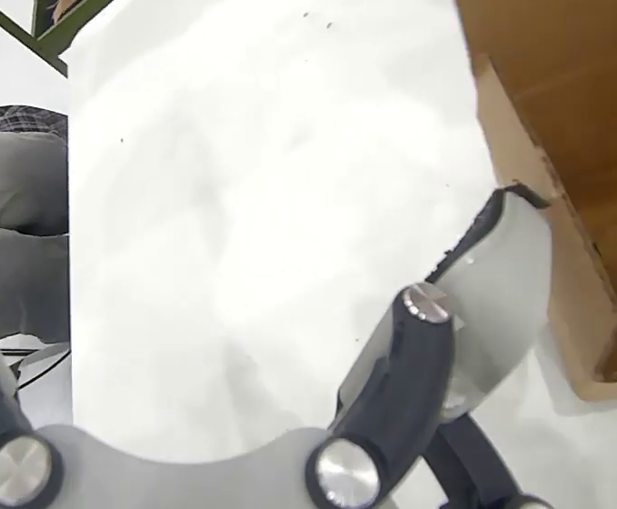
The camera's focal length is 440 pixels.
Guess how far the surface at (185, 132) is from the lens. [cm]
The surface at (185, 132) sits 29.5cm from the camera.
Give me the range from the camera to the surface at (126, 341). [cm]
The range from the camera to the surface at (126, 341) is 27.3cm.
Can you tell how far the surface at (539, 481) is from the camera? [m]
Looking through the camera, the surface at (539, 481) is about 0.182m away.
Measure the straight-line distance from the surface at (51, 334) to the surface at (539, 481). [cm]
The actual distance between the surface at (51, 334) and the surface at (539, 481) is close to 58.8cm.
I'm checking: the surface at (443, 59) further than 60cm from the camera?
No.
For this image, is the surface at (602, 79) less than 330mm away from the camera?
Yes.
